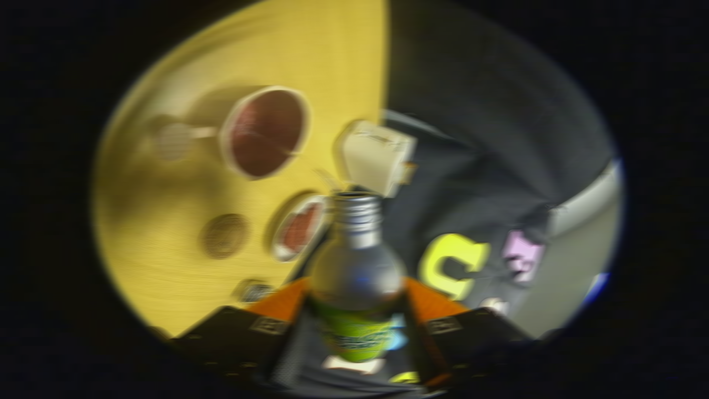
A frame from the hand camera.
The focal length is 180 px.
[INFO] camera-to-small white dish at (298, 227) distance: 412 millimeters
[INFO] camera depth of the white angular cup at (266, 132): 148 millimeters
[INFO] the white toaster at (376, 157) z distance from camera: 399 millimeters
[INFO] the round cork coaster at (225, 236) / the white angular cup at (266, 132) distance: 199 millimeters
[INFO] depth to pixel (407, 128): 903 millimeters
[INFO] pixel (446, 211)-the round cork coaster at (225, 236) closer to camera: the round cork coaster at (225, 236)
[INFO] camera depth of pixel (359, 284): 92 millimeters
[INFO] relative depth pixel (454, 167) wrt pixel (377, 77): 464 millimeters
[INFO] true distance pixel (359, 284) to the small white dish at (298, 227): 350 millimeters
